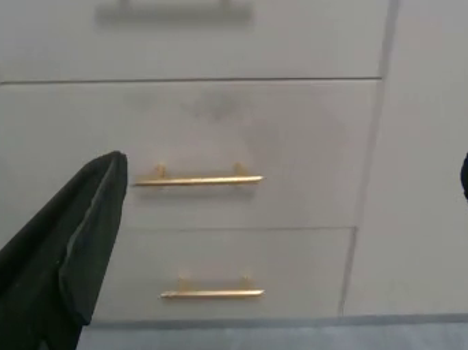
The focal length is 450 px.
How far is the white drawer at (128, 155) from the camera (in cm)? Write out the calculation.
Actual size ~ 39.0 cm
Edges: (2, 157), (364, 154)
Size in pixels = sqrt((364 - 2)**2 + (157 - 154)**2) = 362 px
Depth = focal length * actual size / size in pixels = 450 * 39.0 / 362 = 48.5 cm
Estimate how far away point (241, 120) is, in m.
0.45
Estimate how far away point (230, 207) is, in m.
0.53
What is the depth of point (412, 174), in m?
0.51
